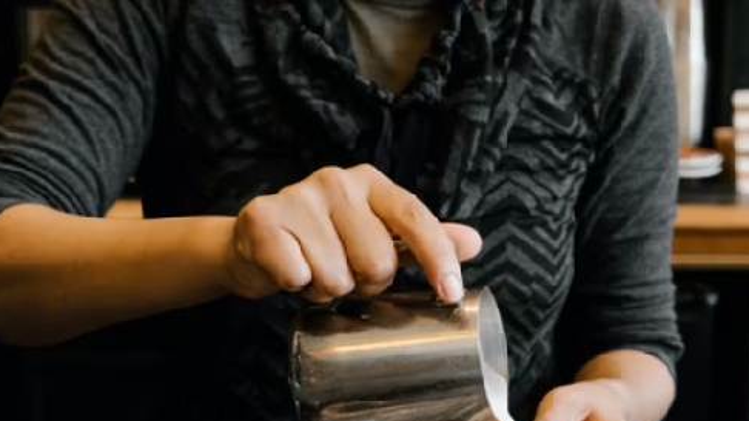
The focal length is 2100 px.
**Between the stainless steel milk pitcher near x=395, y=366 and point x=550, y=5, which is nearer the lens? Tell me briefly.**
Should be the stainless steel milk pitcher near x=395, y=366.

**Checking: how far is point x=550, y=5 from the stainless steel milk pitcher near x=395, y=366 (inches)? Answer in a sentence.**
That's roughly 12.6 inches.

**Tell me whether point x=369, y=60 is closer to the camera than point x=398, y=239.**
No

**Depth reading at point x=361, y=340 (inches)? Tell me briefly.**
Roughly 43.0 inches from the viewpoint.

